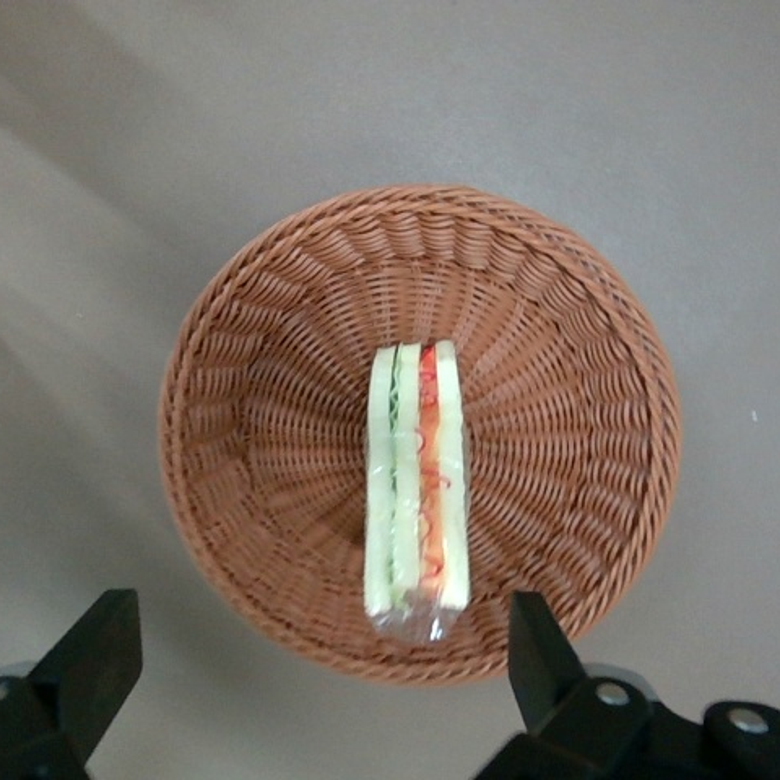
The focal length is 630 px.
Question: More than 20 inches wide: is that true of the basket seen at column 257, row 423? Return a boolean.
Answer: false

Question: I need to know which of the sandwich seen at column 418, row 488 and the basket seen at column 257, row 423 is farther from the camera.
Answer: the basket

